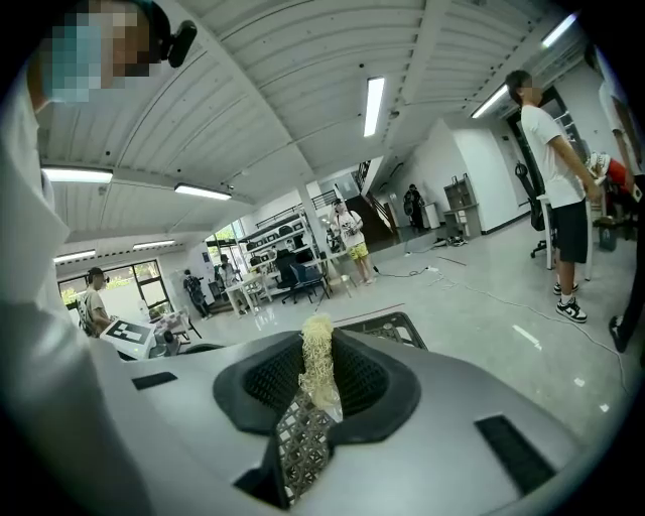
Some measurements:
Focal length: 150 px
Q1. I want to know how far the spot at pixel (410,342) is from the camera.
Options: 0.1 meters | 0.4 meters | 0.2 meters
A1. 0.4 meters

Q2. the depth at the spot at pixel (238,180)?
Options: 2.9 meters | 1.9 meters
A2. 2.9 meters

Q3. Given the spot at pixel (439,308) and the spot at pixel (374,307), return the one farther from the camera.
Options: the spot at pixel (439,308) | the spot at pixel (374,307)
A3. the spot at pixel (374,307)

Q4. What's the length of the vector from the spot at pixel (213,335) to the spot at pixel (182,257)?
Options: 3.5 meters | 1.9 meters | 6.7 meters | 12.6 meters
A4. 3.5 meters

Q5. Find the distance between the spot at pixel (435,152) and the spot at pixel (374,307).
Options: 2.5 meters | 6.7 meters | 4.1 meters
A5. 4.1 meters

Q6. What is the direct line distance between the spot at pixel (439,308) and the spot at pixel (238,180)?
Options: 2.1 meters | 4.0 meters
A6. 4.0 meters

